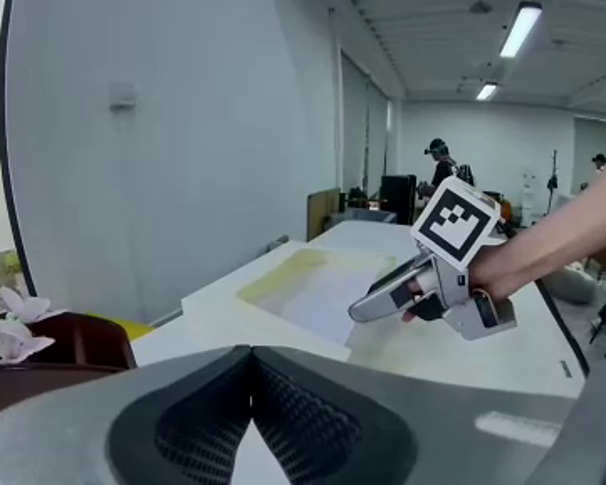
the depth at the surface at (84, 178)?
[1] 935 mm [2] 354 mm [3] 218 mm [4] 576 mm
4
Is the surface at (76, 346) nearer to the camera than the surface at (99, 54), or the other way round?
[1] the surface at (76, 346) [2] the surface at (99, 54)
1
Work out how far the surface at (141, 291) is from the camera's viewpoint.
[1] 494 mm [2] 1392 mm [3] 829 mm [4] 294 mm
3
